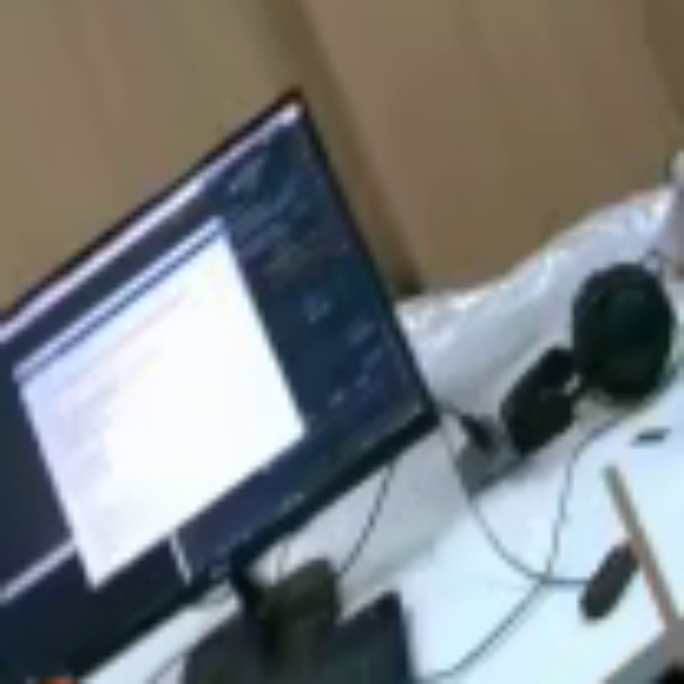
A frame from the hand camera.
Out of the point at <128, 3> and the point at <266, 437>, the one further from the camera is the point at <128, 3>.
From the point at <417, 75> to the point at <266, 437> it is 1734 mm.
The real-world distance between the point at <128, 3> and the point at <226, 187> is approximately 1819 mm.
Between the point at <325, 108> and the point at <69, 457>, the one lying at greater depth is the point at <325, 108>.
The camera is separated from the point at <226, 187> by 1024 mm.
